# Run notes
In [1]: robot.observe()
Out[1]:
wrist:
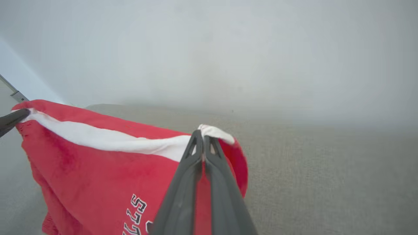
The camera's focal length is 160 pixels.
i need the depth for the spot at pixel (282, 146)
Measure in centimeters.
28.4 cm
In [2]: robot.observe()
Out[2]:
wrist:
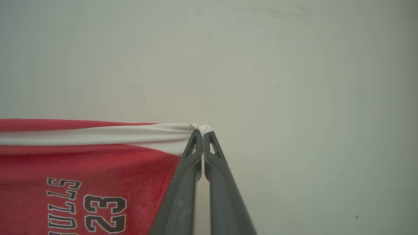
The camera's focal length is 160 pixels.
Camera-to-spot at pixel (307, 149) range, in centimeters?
28.3 cm
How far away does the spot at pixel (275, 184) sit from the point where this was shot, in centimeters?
28.9 cm
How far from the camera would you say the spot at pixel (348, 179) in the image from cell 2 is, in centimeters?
28.0 cm
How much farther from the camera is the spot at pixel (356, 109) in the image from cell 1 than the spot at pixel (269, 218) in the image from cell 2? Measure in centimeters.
9.3 cm
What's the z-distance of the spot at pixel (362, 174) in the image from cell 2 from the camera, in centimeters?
27.9 cm
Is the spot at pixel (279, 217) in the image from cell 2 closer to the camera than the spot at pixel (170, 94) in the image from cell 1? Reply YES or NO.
YES
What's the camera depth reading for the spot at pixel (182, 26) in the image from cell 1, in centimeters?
39.7 cm
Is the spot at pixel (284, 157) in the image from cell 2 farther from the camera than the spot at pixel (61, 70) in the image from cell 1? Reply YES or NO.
NO
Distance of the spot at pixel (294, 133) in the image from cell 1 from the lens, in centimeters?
30.3 cm
